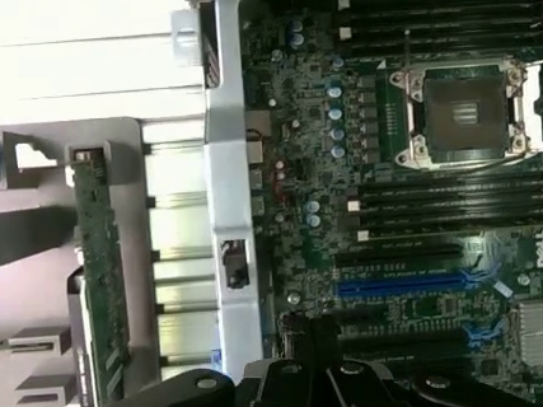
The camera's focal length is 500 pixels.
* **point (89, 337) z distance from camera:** 12 in.
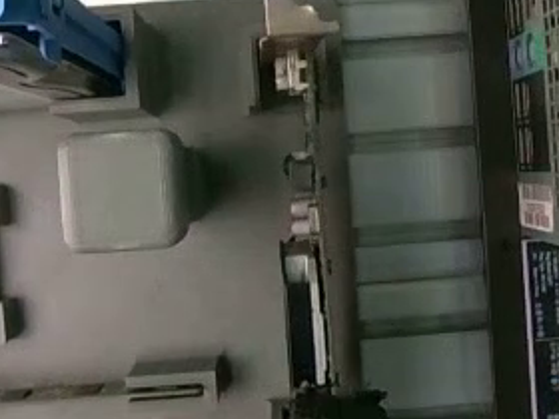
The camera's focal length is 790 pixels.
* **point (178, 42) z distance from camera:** 13 in.
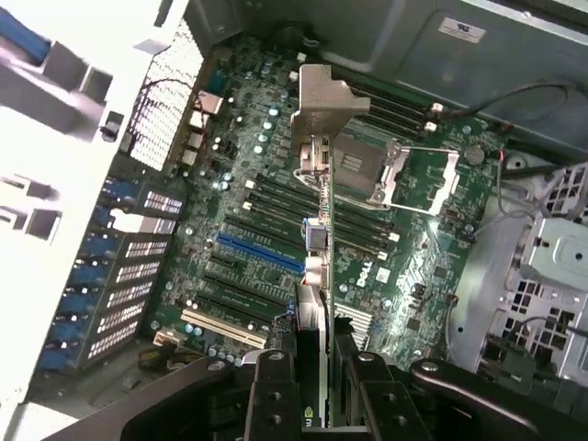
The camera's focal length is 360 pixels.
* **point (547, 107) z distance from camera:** 12 in.
